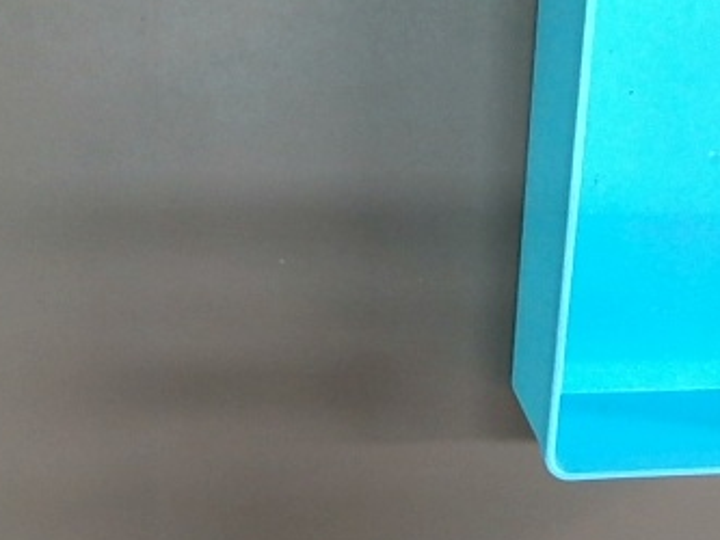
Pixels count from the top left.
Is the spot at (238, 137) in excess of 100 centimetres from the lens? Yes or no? No
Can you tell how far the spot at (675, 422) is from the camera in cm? Approximately 52.8 centimetres
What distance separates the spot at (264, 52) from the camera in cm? Approximately 49.2 centimetres
